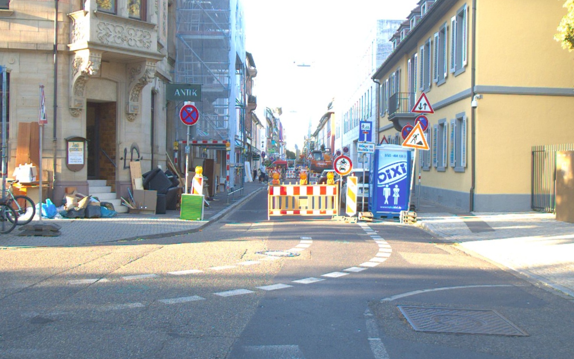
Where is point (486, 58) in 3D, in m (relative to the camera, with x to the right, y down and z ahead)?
(6.83, -3.95, 22.06)

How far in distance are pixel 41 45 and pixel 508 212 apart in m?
15.7

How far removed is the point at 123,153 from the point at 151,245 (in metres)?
7.59

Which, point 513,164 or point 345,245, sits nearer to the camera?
point 345,245

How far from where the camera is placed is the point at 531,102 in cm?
2237

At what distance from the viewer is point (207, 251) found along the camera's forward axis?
12079mm

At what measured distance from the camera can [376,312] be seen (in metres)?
7.06

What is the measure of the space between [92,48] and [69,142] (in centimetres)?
268

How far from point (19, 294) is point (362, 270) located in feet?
16.3

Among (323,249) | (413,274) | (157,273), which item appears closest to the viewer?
(157,273)

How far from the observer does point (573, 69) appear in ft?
74.1

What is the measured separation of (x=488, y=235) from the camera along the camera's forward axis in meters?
15.9

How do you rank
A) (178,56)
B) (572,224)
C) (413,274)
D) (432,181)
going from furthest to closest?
(432,181) > (178,56) > (572,224) > (413,274)

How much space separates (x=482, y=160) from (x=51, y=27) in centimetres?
1431

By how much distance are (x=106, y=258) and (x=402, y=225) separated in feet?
33.8

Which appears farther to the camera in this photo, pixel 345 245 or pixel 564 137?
pixel 564 137

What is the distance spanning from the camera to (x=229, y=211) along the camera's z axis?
23.5m

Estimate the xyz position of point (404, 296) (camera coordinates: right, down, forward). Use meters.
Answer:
(1.43, 1.36, 7.88)

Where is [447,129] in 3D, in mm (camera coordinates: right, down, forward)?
(6547, -1923, 26329)

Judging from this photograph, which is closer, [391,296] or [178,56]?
[391,296]

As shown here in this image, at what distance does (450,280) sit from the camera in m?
9.51

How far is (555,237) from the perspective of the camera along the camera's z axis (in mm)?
15167

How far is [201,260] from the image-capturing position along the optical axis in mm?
10702
